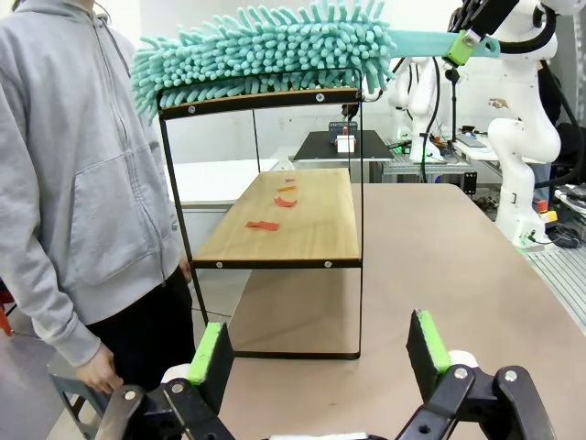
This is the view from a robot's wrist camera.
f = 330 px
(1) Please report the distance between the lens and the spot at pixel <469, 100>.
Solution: 318.9 centimetres
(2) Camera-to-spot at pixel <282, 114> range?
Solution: 350.9 centimetres
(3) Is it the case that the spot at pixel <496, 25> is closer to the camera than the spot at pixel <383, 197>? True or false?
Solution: True
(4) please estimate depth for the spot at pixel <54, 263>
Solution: 41.3 centimetres
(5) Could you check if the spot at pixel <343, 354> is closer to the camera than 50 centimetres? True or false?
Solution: True
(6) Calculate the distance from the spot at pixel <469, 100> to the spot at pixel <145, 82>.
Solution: 379.2 centimetres
